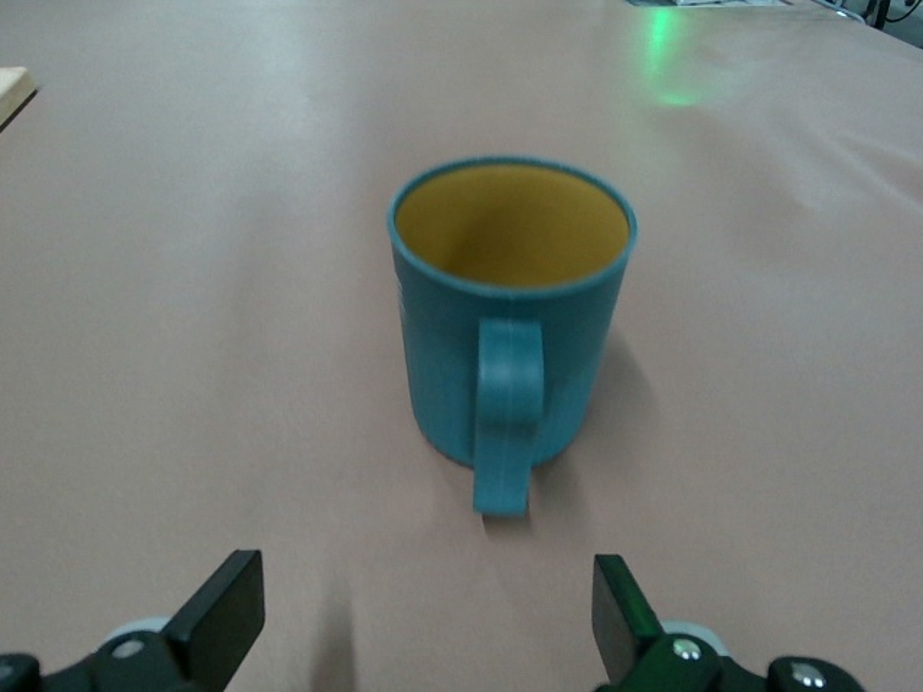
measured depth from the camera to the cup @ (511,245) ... 9 inches
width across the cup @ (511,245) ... 3 inches
